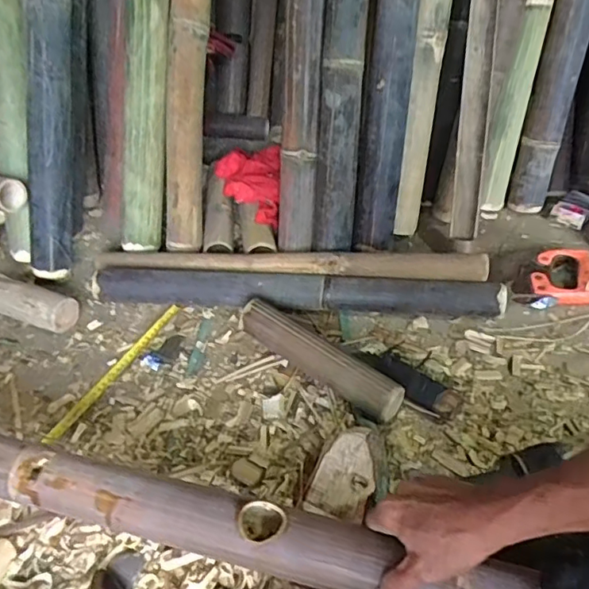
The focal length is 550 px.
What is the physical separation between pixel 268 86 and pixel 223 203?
378mm

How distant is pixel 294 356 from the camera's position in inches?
30.43

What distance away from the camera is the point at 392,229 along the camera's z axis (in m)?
0.953

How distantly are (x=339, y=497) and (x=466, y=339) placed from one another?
1.103ft

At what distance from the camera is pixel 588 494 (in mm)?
395

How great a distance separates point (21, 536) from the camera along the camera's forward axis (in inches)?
25.11

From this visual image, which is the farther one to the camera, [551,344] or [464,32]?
[464,32]

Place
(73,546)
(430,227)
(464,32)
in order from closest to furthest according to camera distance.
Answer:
1. (73,546)
2. (464,32)
3. (430,227)

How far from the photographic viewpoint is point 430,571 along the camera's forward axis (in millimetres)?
456

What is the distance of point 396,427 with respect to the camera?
0.720 metres

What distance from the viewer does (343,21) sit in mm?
794

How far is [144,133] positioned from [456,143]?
0.533 metres

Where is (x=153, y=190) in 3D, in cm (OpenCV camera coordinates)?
(-24.2, -17.9, 94.1)

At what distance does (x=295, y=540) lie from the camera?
1.720ft

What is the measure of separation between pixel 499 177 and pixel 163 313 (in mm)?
647

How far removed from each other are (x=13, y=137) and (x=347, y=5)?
0.572 m

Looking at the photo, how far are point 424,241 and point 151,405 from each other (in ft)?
1.806

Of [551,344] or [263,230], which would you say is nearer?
[551,344]

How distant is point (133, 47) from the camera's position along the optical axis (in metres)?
0.869

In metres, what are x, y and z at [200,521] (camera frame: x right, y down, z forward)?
(-0.092, 0.222, 0.540)

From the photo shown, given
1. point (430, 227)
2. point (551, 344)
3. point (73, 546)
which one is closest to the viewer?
point (73, 546)

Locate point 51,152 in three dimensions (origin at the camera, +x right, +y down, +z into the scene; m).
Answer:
(-0.386, -0.226, 0.869)

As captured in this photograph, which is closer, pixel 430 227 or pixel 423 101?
pixel 423 101
